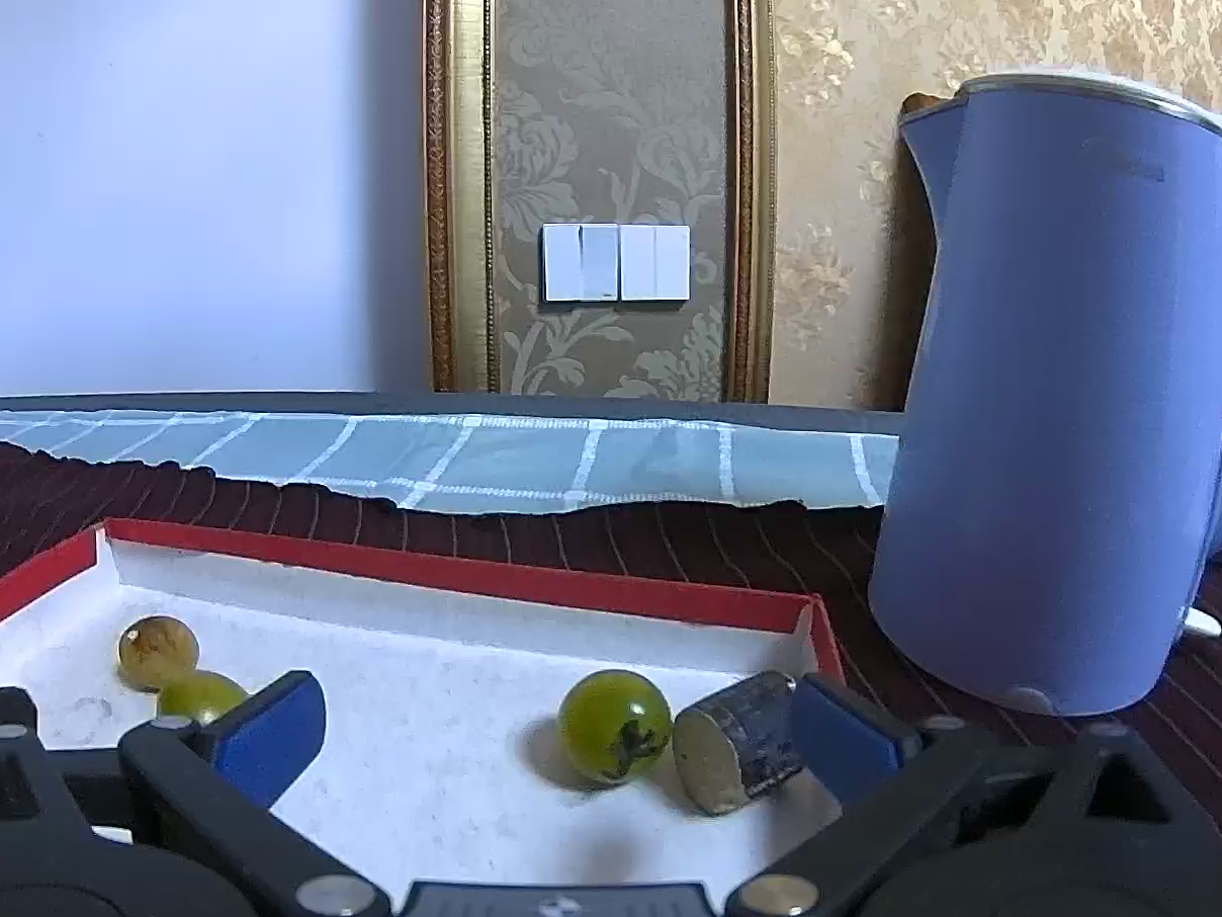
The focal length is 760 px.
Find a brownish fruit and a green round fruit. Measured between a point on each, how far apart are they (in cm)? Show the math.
Brownish fruit: at (157, 650), depth: about 24.0 cm
Green round fruit: at (612, 714), depth: about 20.5 cm
Offset across the image: about 15.9 cm
Depth offset = 24.0 - 20.5 = 3.5 cm
Straight-line distance = sqrt(offset across the image^2 + depth offset^2) = sqrt(15.9^2 + 3.5^2) = 16.3 cm
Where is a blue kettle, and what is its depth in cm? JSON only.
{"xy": [1062, 499], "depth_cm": 21.7}
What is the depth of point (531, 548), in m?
0.363
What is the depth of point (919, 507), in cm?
27.4
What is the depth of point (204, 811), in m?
0.067
